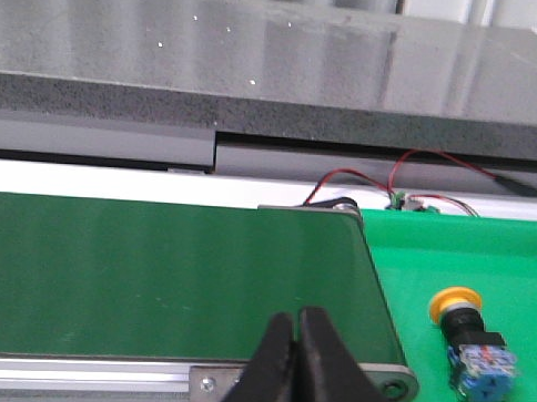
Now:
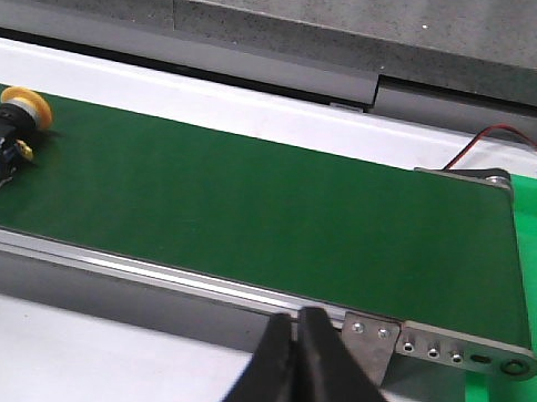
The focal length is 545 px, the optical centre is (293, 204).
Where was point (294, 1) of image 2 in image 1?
[112, 68]
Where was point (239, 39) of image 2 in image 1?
[52, 109]
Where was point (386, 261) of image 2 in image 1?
[234, 302]
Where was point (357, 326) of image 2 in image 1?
[206, 382]
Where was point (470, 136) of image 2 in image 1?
[315, 183]
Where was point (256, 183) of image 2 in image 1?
[69, 242]
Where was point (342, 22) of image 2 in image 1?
[166, 82]
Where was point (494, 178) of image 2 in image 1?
[341, 206]
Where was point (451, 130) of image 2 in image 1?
[295, 180]
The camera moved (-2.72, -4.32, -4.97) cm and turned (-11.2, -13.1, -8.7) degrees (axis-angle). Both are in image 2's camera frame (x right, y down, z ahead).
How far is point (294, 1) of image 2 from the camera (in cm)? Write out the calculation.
In image 1: (112, 68)
Lens distortion: small
With the camera's turn undone = (112, 68) rotated by (11.2, 13.1, 8.7) degrees = (266, -61)
Disparity in y = -61 - 1 = -62 px
Pixels from centre = -61 - 204 = -265 px
Depth = (focal length * move down - pixels from centre * move ahead) / disparity = (545 * (-4.32) - (-265) * (-4.97)) / (-62) = (-2354.4 - 1317.05) / (-62) = -3671.45 / (-62) = 59.2 cm
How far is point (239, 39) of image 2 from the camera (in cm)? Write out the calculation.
In image 1: (52, 109)
Lens distortion: small
With the camera's turn undone = (52, 109) rotated by (11.2, 13.1, 8.7) degrees = (204, -22)
Disparity in y = -22 - 39 = -61 px
Pixels from centre = -22 - 204 = -226 px
Depth = (focal length * move down - pixels from centre * move ahead) / disparity = (545 * (-4.32) - (-226) * (-4.97)) / (-61) = (-2354.4 - 1123.22) / (-61) = -3477.62 / (-61) = 57.0 cm
